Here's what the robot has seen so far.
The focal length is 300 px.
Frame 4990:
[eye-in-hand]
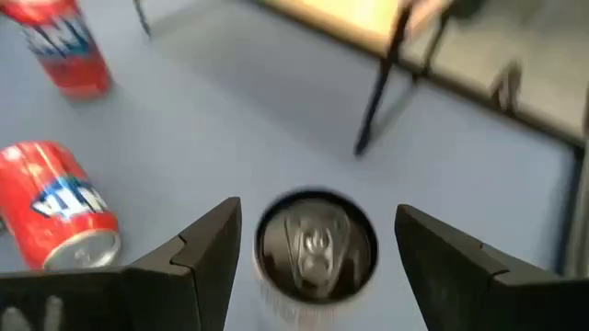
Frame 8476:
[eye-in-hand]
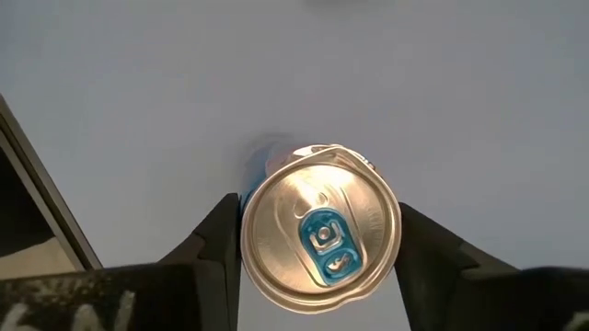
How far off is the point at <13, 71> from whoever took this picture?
around 0.21 m

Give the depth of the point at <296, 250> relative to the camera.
around 0.11 m

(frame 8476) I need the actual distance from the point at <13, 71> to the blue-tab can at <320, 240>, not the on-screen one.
around 0.25 m

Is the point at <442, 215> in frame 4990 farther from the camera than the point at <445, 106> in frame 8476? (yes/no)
yes

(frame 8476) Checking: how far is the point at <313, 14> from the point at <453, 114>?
around 0.13 m

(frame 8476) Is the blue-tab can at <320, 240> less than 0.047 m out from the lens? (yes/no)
no

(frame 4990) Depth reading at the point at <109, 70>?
around 0.43 m

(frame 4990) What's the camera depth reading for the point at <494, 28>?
around 1.79 m

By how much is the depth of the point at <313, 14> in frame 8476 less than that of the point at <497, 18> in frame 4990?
1.67 m

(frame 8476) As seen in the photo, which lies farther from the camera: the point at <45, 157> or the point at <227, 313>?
the point at <45, 157>

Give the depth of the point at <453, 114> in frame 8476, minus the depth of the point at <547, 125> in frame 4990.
-0.16 m

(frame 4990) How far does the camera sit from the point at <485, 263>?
around 0.07 m

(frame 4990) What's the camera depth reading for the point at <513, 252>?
around 0.29 m

